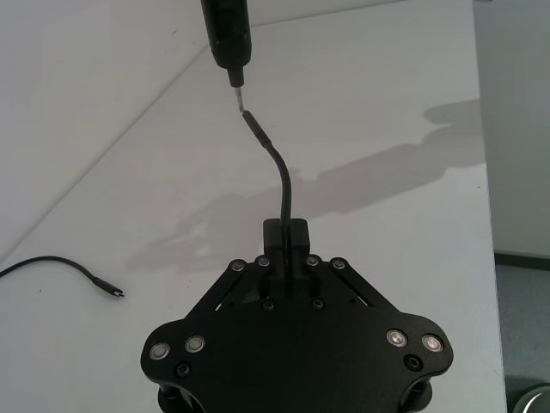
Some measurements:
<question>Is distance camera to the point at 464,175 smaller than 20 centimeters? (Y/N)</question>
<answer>N</answer>
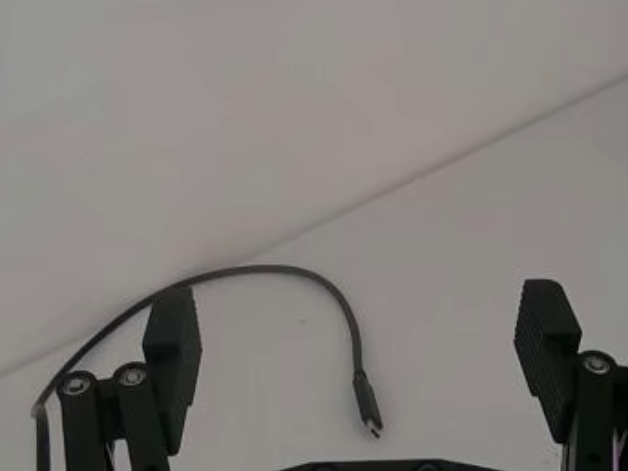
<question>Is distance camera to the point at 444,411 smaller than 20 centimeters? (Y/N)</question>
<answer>N</answer>
